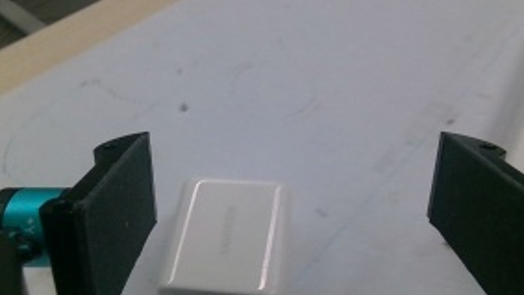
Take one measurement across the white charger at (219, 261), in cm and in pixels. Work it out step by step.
True size: about 4.3 cm
Opposite edges: (168, 259), (284, 264)
Apparent size = sqrt((284 - 168)^2 + (264 - 259)^2) = 116 px
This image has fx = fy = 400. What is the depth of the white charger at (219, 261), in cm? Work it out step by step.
Distance = focal length * true size / apparent size = 400 * 4.3 / 116 = 14.8 cm
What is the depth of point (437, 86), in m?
0.24
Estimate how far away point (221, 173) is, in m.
0.20
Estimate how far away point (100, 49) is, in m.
0.27
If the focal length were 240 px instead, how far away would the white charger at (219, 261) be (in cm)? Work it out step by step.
Distance = focal length * true size / apparent size = 240 * 4.3 / 116 = 8.9 cm
